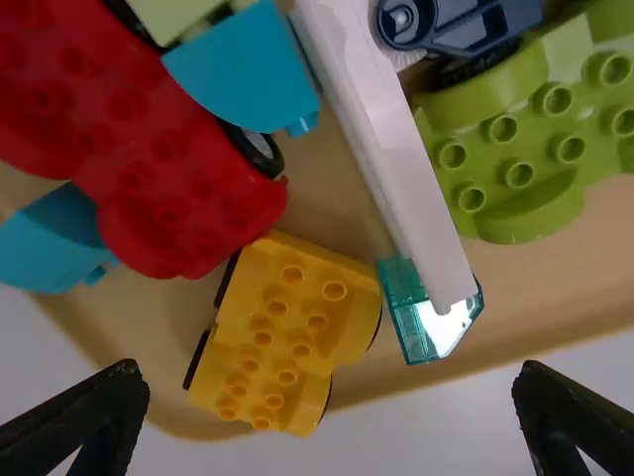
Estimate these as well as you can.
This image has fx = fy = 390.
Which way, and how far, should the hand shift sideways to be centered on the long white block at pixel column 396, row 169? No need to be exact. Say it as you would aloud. twenty millimetres to the right
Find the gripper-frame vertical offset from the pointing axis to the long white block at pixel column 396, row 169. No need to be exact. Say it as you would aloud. forty-two millimetres up
